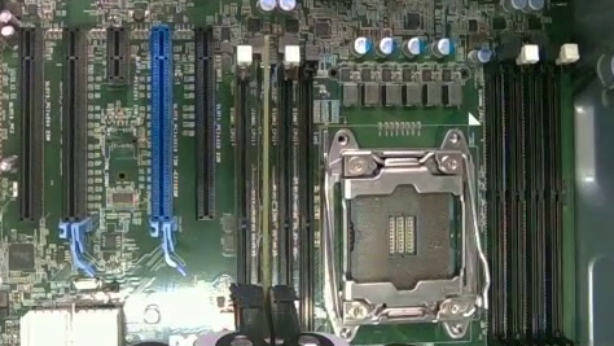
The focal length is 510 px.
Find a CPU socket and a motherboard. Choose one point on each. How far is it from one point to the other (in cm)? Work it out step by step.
CPU socket: pixel (403, 261), depth ~ 24.8 cm
Motherboard: pixel (165, 126), depth ~ 24.2 cm
Difference across the image ~ 13.3 cm
Depth difference = 24.8 - 24.2 = 0.6 cm
Straight-line distance = sqrt(difference across the image**2 + depth difference**2) = sqrt(13.3**2 + 0.6**2) = 13.3 cm
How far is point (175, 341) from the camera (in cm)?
24.4
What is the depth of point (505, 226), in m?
0.25
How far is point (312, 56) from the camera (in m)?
0.23
